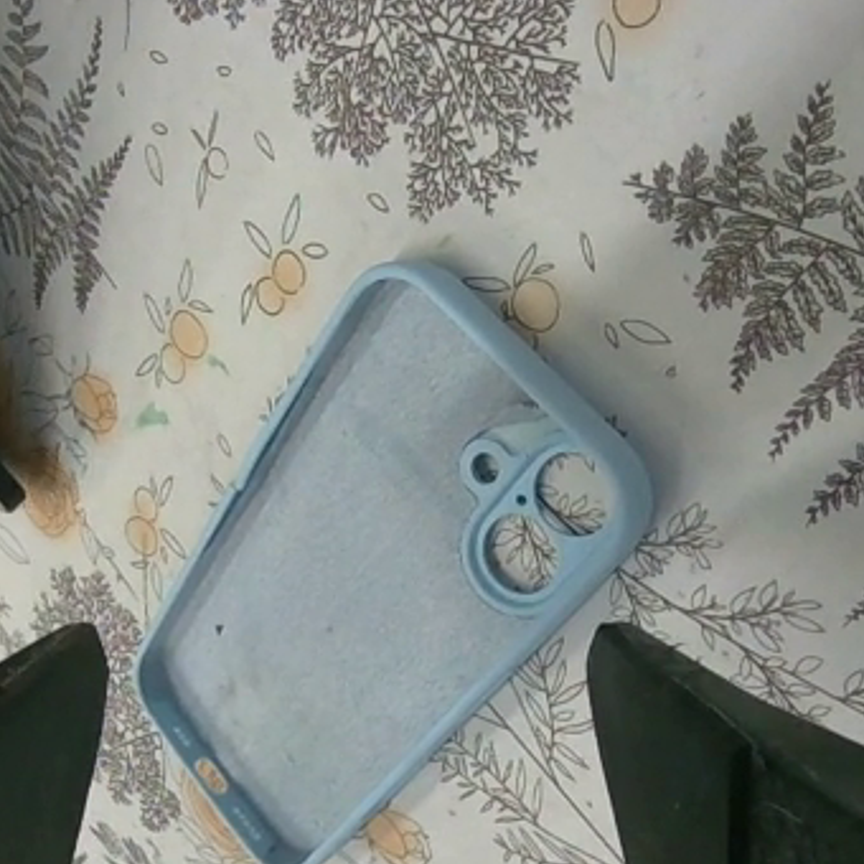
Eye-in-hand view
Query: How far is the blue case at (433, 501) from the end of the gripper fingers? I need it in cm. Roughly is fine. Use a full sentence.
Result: Right now, the blue case at (433, 501) is 7 centimetres from the gripper tips.
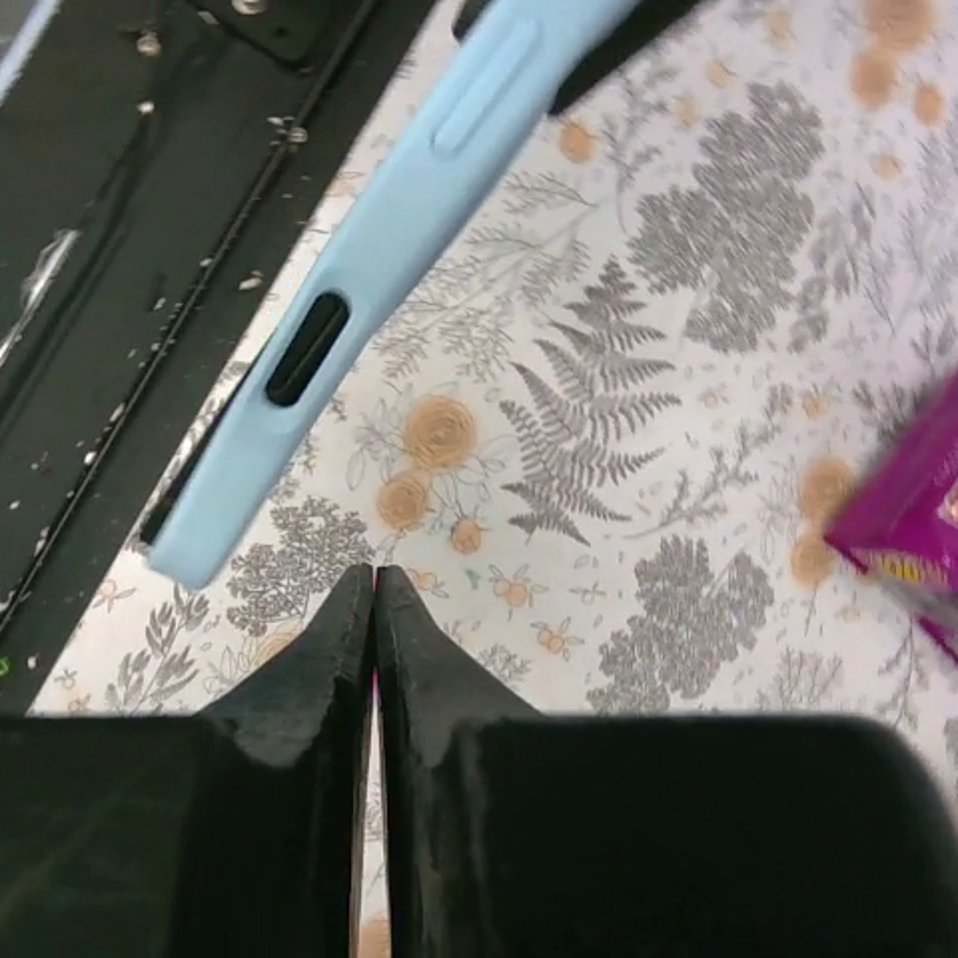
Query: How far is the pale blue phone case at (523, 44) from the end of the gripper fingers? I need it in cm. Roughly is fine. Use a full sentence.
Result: Right now, the pale blue phone case at (523, 44) is 9 centimetres from the gripper tips.
